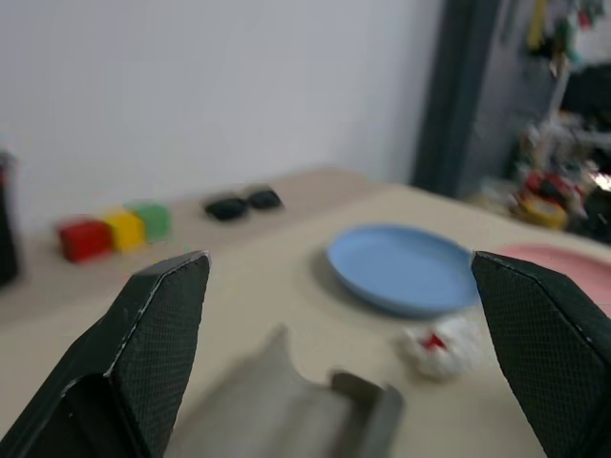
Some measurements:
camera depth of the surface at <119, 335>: 0.062 m
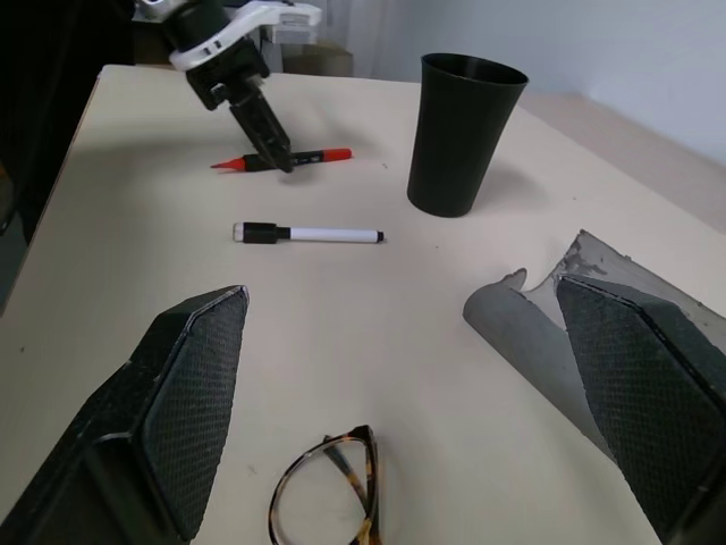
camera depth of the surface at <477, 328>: 0.274 m
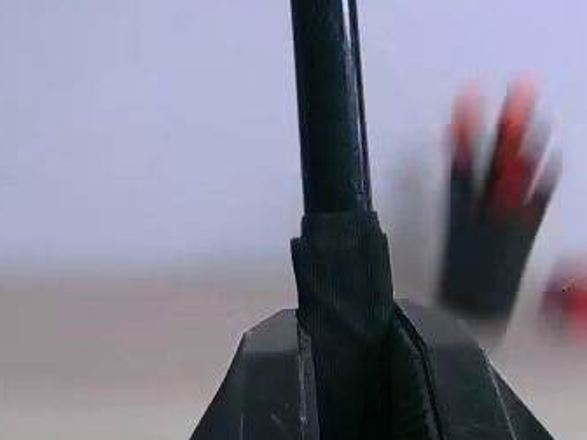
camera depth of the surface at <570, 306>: 0.575 m
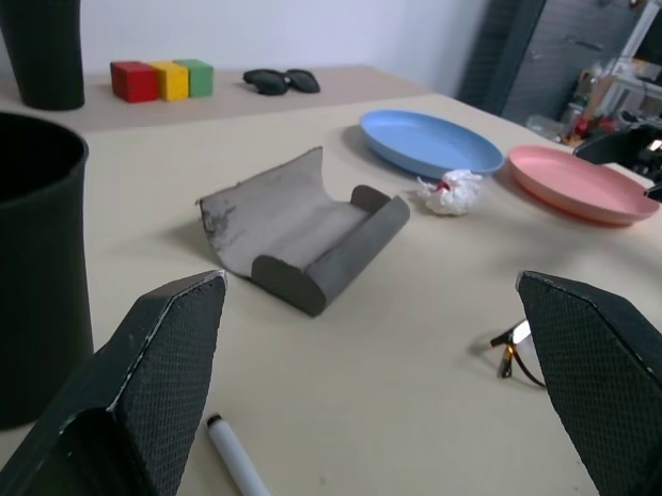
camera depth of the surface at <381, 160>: 0.518 m
